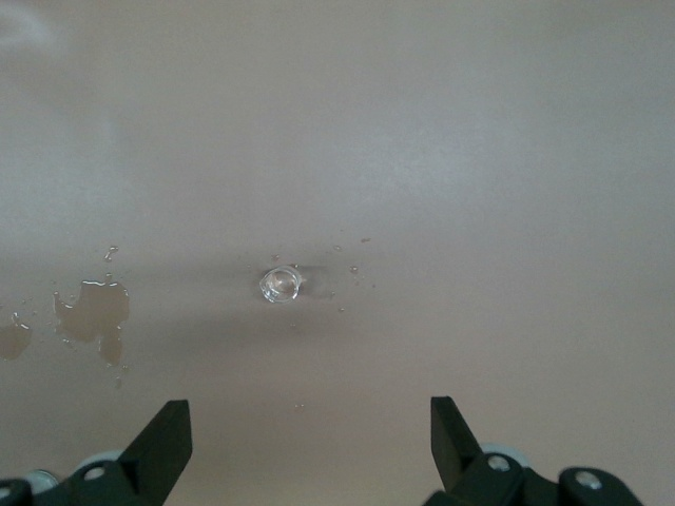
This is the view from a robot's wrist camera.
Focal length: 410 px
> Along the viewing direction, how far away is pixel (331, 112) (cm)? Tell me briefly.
Roughly 59.3 cm from the viewpoint.
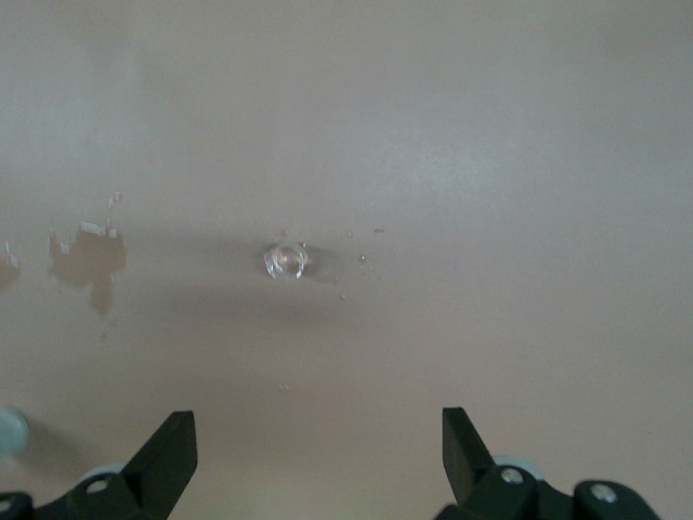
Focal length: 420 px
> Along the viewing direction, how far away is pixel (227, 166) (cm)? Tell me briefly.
Roughly 60.0 cm from the viewpoint.
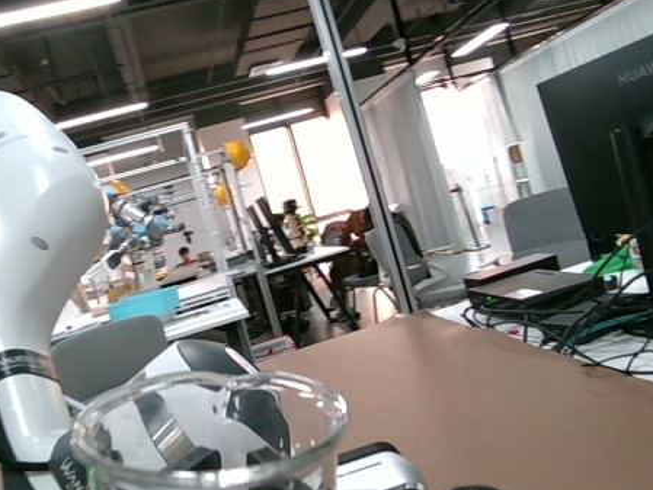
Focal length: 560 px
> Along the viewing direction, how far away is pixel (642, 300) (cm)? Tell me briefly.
Roughly 94.2 cm from the viewpoint.
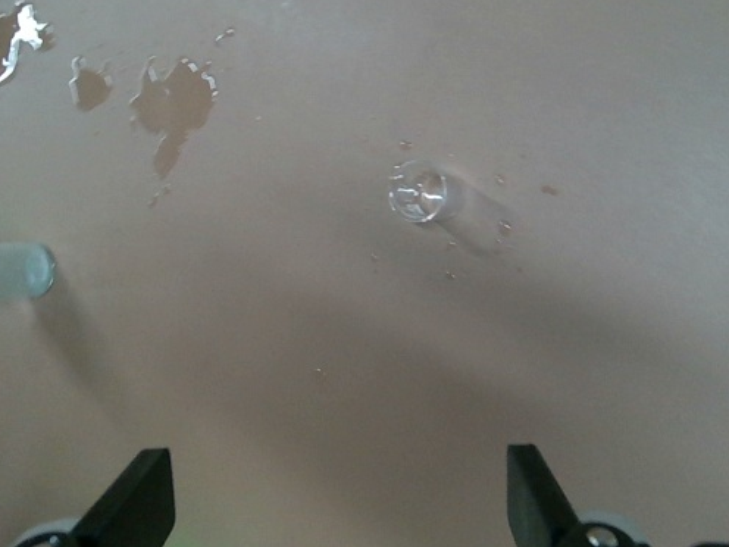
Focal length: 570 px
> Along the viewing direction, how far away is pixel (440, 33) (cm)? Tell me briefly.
Roughly 50.5 cm from the viewpoint.
